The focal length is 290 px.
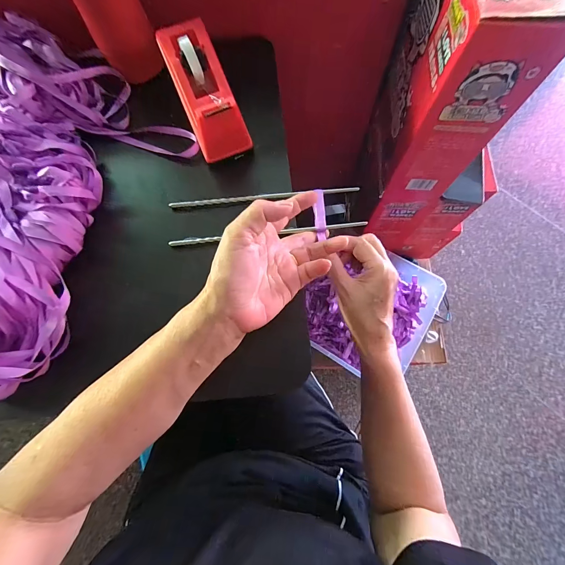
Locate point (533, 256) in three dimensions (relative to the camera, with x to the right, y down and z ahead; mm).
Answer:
(1000, -105, 1139)

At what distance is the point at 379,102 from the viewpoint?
551 mm

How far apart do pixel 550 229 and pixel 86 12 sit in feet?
5.19

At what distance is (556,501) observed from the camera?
35.69 inches

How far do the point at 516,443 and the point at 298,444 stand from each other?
0.95m

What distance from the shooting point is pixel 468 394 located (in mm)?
983

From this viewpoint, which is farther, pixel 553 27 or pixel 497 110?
pixel 497 110

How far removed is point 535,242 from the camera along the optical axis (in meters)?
1.15

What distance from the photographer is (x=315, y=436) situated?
443mm

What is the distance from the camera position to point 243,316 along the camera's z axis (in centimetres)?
23.2

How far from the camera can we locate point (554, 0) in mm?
263

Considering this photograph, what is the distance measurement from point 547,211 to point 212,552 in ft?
5.28

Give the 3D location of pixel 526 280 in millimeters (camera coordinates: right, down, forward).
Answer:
(943, -8, 1106)

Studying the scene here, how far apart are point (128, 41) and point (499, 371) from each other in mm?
1316

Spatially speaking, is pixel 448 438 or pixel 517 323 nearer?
pixel 448 438

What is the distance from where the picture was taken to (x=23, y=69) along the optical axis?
339mm

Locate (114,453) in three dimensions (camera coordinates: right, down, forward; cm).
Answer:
(-13.5, 13.7, 23.0)

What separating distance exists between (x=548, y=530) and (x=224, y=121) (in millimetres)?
1424

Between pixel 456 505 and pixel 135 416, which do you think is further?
pixel 456 505

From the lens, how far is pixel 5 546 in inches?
7.56

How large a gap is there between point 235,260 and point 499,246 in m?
1.30

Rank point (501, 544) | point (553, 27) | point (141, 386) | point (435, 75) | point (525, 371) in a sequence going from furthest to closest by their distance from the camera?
point (525, 371) > point (501, 544) > point (435, 75) > point (553, 27) > point (141, 386)

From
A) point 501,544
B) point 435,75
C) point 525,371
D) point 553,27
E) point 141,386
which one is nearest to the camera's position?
point 141,386
